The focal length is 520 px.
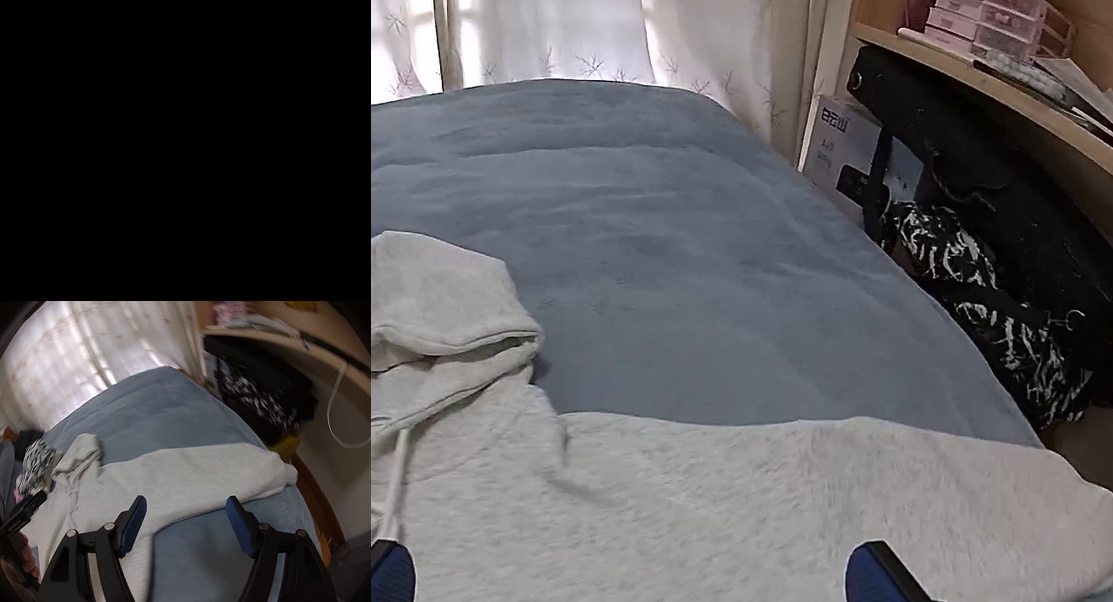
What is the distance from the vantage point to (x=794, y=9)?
1052 millimetres

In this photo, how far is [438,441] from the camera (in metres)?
0.307

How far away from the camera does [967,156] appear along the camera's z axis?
84.1 cm

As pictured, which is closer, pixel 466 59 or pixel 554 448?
pixel 554 448

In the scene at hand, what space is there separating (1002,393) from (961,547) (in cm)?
24.6

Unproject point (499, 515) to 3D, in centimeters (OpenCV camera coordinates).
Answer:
(-15.0, 13.3, 28.0)

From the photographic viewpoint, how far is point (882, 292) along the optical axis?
608 mm

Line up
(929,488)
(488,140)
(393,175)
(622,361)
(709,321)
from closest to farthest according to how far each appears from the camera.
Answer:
(929,488), (622,361), (709,321), (393,175), (488,140)

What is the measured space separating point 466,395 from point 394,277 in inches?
6.11

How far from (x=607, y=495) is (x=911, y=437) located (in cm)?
23.9

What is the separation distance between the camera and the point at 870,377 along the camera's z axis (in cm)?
48.4

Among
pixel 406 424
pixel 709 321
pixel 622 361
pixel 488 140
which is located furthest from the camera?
pixel 488 140

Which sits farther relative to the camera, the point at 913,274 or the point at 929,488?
the point at 913,274

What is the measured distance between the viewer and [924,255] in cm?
91.4

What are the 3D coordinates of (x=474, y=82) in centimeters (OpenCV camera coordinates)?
(-58.3, -54.8, 103.5)

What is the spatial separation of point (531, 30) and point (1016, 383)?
1.169m

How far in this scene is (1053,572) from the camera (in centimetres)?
32.2

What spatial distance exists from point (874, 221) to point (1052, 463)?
73.3cm

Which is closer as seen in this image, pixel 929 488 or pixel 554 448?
pixel 554 448

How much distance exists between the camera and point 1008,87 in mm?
732

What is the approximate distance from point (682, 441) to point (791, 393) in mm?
119

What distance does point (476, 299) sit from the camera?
0.378m

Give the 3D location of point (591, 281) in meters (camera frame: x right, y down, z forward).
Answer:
(-0.149, -0.021, 0.506)
